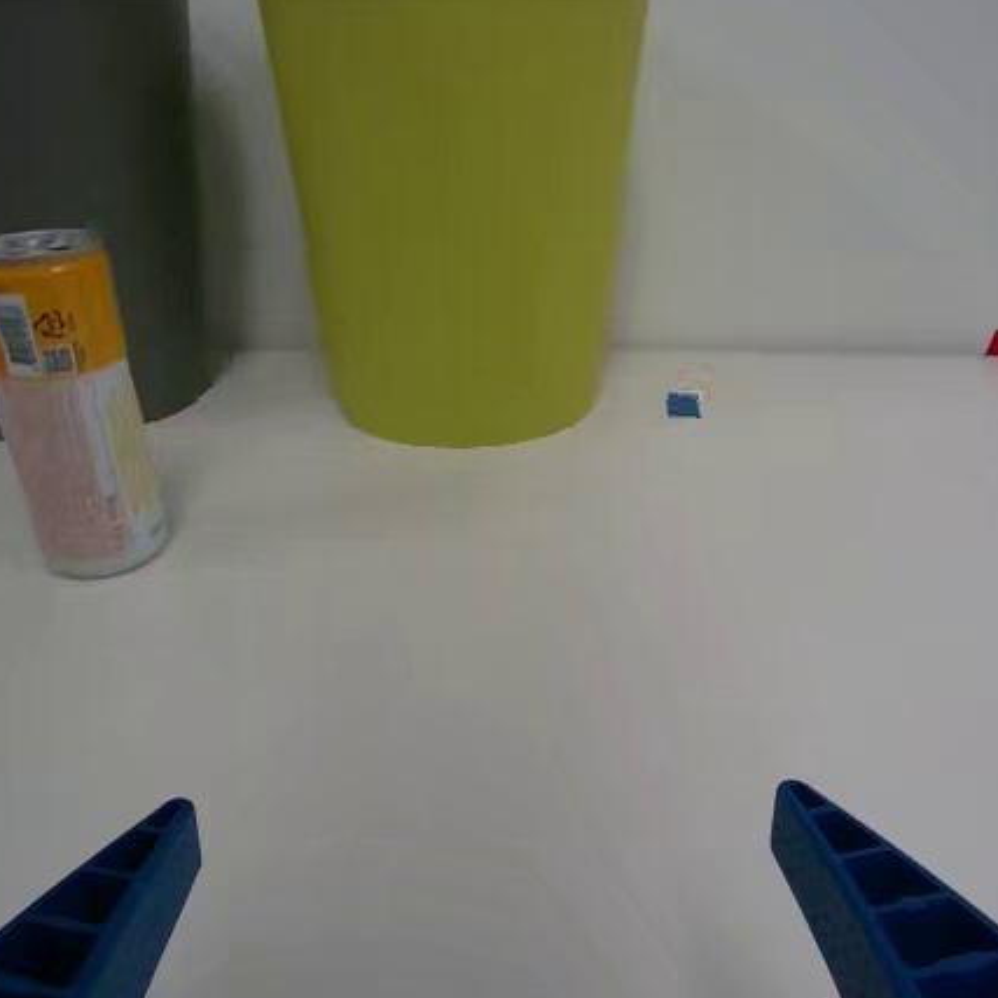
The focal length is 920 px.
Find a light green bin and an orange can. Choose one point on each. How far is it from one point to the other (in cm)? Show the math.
Light green bin: pixel (456, 171), depth ≈ 42.5 cm
Orange can: pixel (47, 333), depth ≈ 33.1 cm
Offset in the image plane ≈ 17.5 cm
Depth offset = 42.5 - 33.1 = 9.4 cm
Total distance = sqrt(offset in the image plane^2 + depth offset^2) = sqrt(17.5^2 + 9.4^2) = 19.9 cm
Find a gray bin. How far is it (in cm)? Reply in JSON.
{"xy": [24, 99], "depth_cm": 42.9}
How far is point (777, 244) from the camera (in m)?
0.60
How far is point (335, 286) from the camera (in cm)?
48.5
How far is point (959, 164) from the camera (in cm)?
57.2
